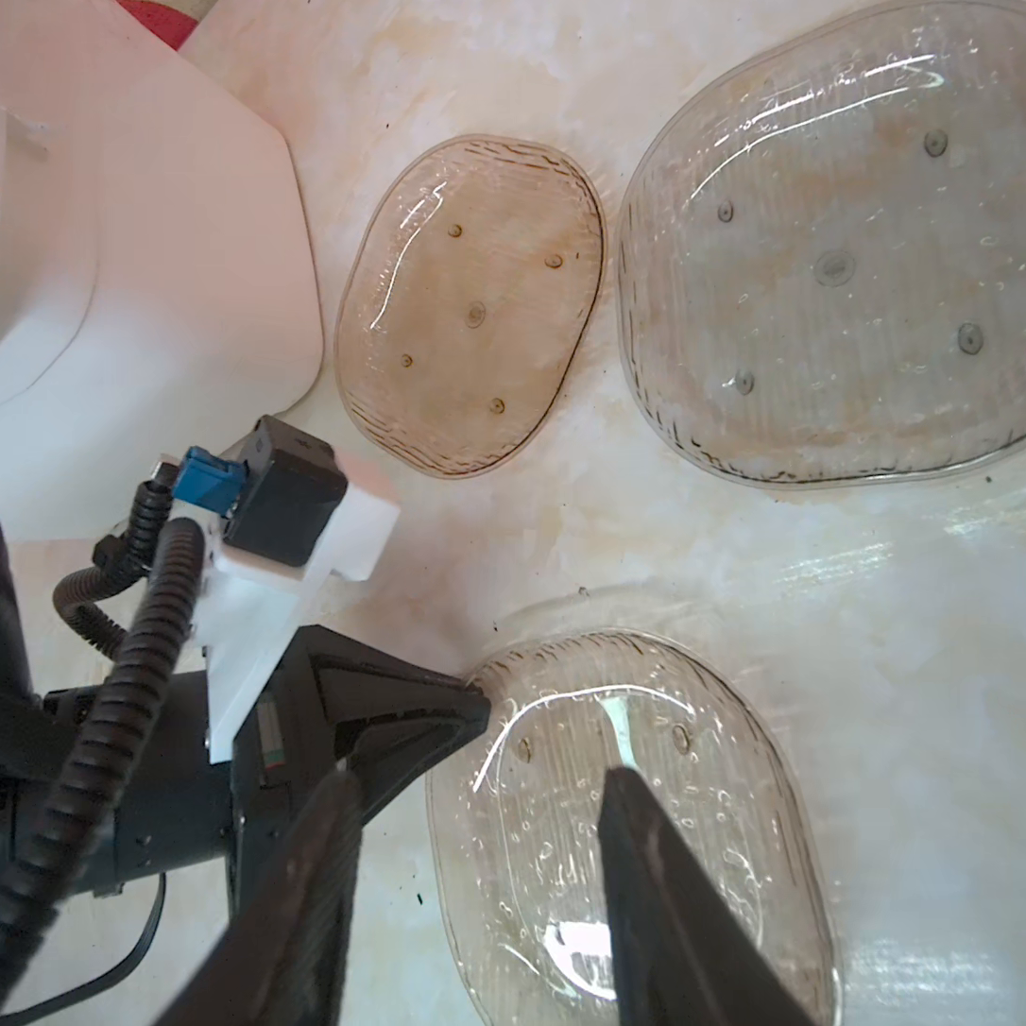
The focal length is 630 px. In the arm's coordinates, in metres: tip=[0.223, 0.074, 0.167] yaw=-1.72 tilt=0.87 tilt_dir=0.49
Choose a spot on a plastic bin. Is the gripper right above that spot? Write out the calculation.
Plastic bin: pixel (42, 309)
Where the gripper would land: (731, 672)
Error right in the picture ≈ -0.205 m
Error up in the picture ≈ 0.125 m
Picture right, in the arm's axes = (cos(yaw), sin(yaw)) = (cos(-1.72), sin(-1.72)) = (-0.149, -0.989)
Picture up, in the arm's axes = (-sin(yaw), cos(yaw)) = (0.989, -0.149)
Move = error right × picture right + error up × picture up = -0.205 × (-0.149, -0.989) + 0.125 × (0.989, -0.149) = (0.154, 0.184) m
Goal = tip + move = (0.223, 0.074) + (0.154, 0.184) = (0.377, 0.258) m
Distance to move = √(0.154² + 0.184²) = 0.240 m
Lined up (within 0.02 m)? 0.240 ≥ 0.02, so no
